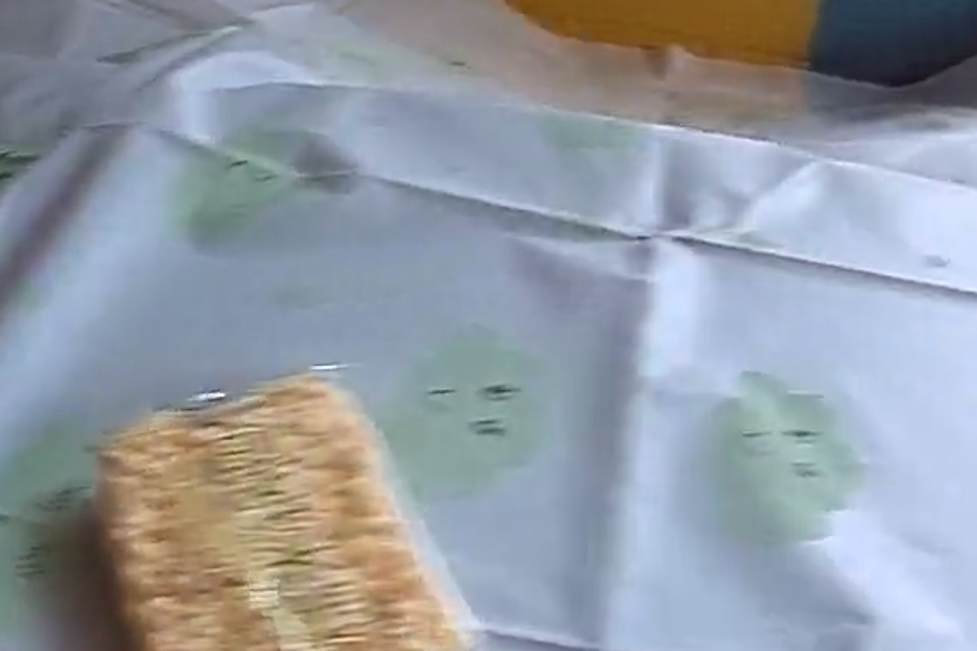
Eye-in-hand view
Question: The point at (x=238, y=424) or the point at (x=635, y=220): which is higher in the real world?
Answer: the point at (x=238, y=424)

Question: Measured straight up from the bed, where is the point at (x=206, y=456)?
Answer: 2.2 centimetres

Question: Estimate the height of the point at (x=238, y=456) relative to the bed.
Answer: 2.1 centimetres

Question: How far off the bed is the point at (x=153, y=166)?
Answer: 1.5 centimetres

